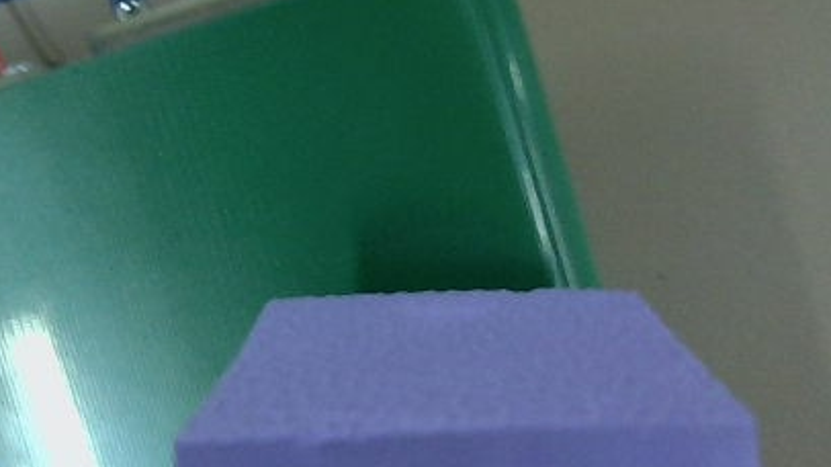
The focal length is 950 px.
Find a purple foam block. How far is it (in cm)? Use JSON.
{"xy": [500, 451], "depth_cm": 11.1}
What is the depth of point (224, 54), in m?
0.18
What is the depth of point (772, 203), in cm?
23.4
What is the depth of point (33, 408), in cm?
19.1
